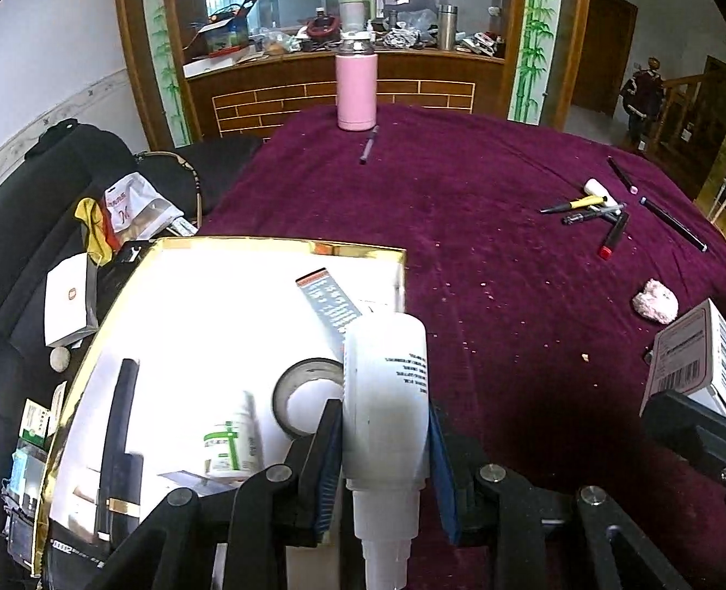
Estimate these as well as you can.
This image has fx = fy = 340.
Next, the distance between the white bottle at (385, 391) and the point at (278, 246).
19.2 centimeters
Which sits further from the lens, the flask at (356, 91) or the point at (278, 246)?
the flask
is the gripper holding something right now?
yes, a white bottle
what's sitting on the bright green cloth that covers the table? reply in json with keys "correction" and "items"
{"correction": "the cloth is dark purple, not bright green", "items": ["several pens and markers", "a pink flask", "a crumpled pale lump", "a white box with a barcode"]}
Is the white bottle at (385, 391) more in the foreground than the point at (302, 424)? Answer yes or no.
yes
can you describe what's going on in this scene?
a black gripper is holding a white bottle upside down over a cluttered indoor space. on one side there's a white surface with a gold edge holding a roll of tape and a small bottle, and on the other a purple cloth with pens and a box on it. a dark seat with odds and ends is at the left, and a crowded wooden counter sits at the back.
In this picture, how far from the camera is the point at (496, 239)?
33.1 centimeters
